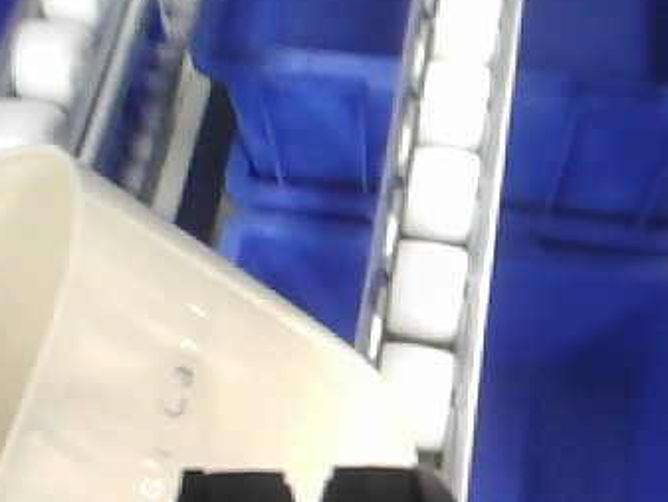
nearest to cam (the spot at [66, 415]|the spot at [298, 340]):
the spot at [66, 415]
estimated 3D distance, the white bin located at [28, 423] to the spot at [298, 340]:
7.0 centimetres
nearer of the white bin located at [28, 423] and the spot at [599, 155]:
the white bin located at [28, 423]
nearer item, the spot at [613, 249] vs the spot at [433, 389]:
the spot at [433, 389]
the spot at [62, 135] camera depth:
34.3 centimetres
